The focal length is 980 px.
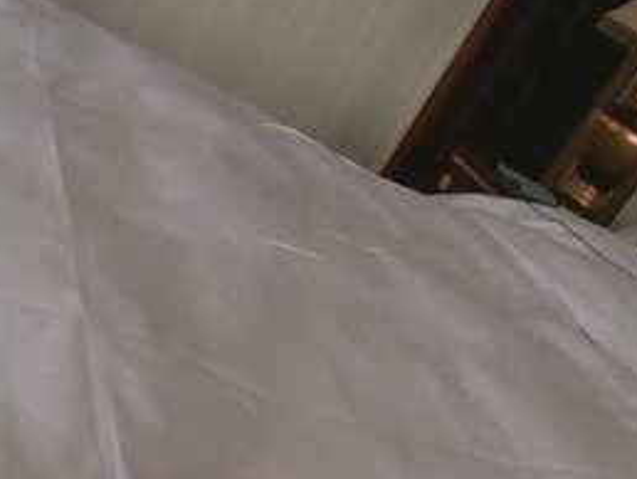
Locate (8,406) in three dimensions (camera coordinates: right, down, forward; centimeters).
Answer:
(-14.6, 7.9, 45.0)

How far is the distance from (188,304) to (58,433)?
0.732 ft

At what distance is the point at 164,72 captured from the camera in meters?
1.220

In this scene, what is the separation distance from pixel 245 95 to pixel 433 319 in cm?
270.2

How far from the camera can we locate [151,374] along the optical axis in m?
0.544

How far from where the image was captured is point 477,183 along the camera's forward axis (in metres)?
2.339

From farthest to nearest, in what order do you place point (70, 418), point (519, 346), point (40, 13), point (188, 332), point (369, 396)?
1. point (40, 13)
2. point (519, 346)
3. point (369, 396)
4. point (188, 332)
5. point (70, 418)

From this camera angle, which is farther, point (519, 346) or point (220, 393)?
point (519, 346)

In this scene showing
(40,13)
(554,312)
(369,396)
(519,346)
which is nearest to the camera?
(369,396)

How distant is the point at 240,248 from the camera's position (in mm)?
816

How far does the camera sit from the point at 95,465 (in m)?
0.439

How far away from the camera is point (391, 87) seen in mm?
3738

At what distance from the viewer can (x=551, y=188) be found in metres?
2.682

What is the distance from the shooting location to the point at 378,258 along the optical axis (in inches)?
41.37

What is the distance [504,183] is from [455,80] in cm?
141.1

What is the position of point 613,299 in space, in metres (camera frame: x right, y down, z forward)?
(0.426, 0.089, 1.412)

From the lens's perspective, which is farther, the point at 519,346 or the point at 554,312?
the point at 554,312

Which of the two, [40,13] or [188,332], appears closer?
[188,332]

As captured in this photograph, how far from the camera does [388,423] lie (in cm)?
68.1

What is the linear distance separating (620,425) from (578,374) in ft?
0.393

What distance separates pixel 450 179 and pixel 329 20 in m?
1.246

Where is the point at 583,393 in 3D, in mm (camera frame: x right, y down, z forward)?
(275, 161, 1002)

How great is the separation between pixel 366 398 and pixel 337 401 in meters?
0.038
